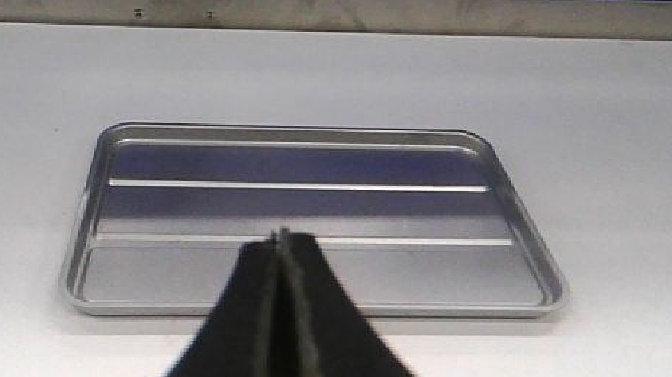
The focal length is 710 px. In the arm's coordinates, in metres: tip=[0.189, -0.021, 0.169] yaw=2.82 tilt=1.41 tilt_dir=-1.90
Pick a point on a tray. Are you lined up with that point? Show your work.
Tray: pixel (421, 225)
Going straight down, the gripper lands: below the image
Offset right in the image ≈ 0.082 m
Offset up in the image ≈ 0.216 m
Image right, in the arm's axes = (cos(yaw), sin(yaw)) = (cos(2.82), sin(2.82)) = (-0.949, 0.316)
Image up, in the arm's axes = (-sin(yaw), cos(yaw)) = (-0.316, -0.949)
Move = offset right * image right + offset up * image up = 0.082 * (-0.949, 0.316) + 0.216 * (-0.316, -0.949) = (-0.146, -0.179) m
Target = tip + move = (0.189, -0.021) + (-0.146, -0.179) = (0.043, -0.200) m
Length of the move = sqrt((-0.146)^2 + (-0.179)^2) = 0.231 m
Lined up (within 0.02 m)? 0.231 >= 0.02, so no
